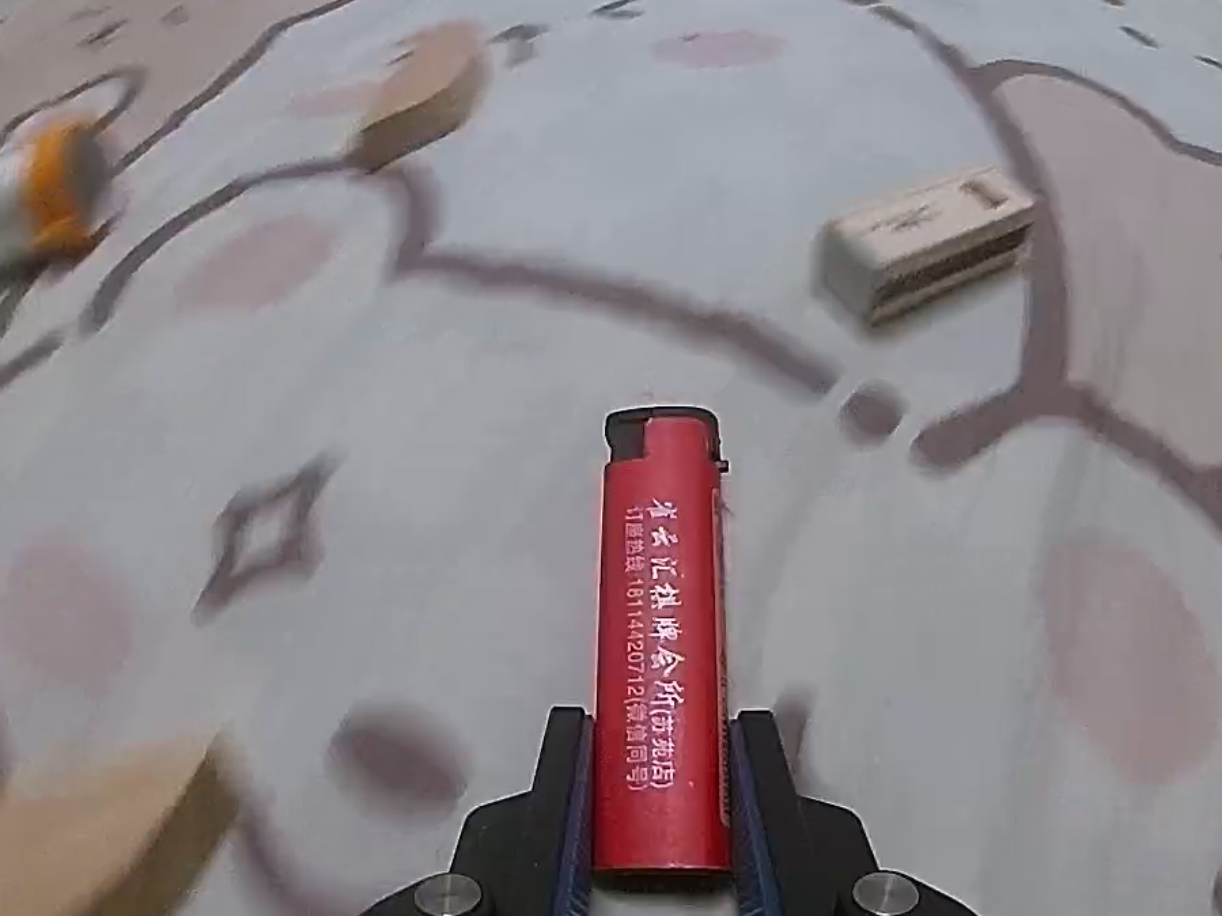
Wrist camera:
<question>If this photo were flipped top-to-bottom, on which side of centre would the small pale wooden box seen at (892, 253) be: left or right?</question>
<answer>Right</answer>
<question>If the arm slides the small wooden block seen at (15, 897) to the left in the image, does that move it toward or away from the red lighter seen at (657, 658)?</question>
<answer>Away from</answer>
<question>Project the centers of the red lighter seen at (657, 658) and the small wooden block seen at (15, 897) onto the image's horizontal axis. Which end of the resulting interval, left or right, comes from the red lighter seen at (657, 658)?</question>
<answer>Right</answer>
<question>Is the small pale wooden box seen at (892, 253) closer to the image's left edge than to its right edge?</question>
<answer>No</answer>
